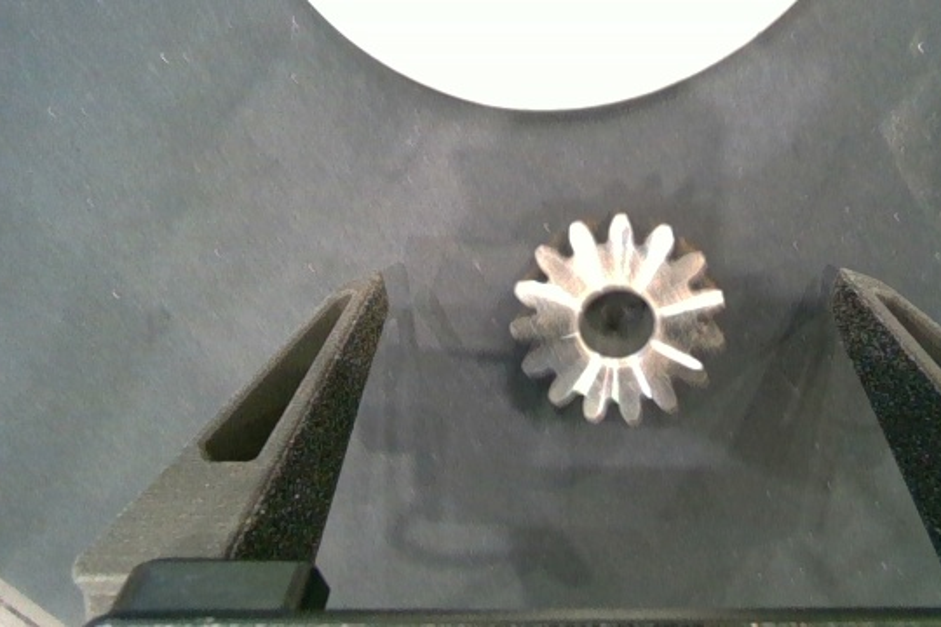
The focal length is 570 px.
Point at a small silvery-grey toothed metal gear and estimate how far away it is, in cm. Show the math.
Pixel: (616, 328)
Endpoints: (613, 400), (622, 214)
Size in pixels = √((622 - 613)² + (400 - 214)²) = 186 px
True size ≈ 3.9 cm
Depth = focal length × true size / size in pixels = 570 × 3.9 / 186 = 12.0 cm
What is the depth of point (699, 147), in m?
0.125
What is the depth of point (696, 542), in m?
0.150
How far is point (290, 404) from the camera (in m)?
0.086
